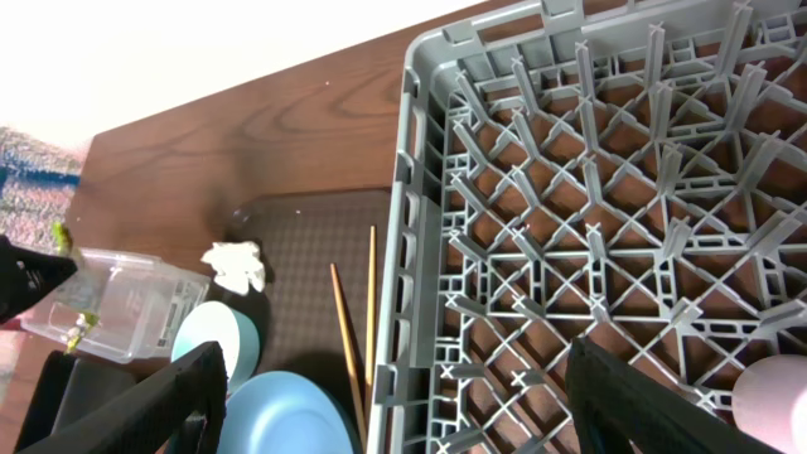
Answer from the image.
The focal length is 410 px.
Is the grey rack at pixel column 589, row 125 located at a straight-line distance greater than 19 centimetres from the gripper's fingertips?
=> yes
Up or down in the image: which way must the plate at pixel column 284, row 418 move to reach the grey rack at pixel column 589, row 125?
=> up
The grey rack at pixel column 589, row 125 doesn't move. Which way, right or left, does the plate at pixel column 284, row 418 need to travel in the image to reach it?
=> right
